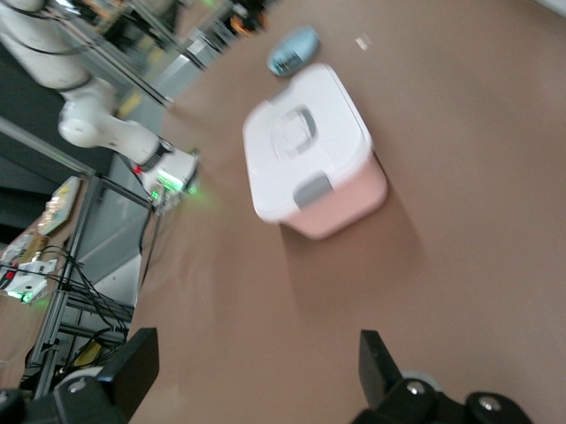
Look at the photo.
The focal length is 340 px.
1. How wide is the box at (309, 150), so I know how far to open the claw?
~23.4cm
2. Which is the closer of the two, the box at (309, 150) or the light-blue plate at (292, 49)?
the box
